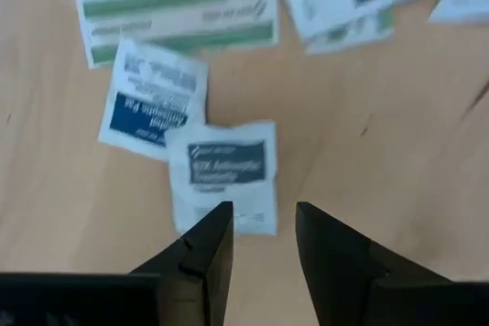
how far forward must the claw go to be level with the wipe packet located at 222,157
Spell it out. Three centimetres
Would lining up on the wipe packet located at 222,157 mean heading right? No
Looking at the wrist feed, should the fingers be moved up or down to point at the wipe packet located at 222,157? Up
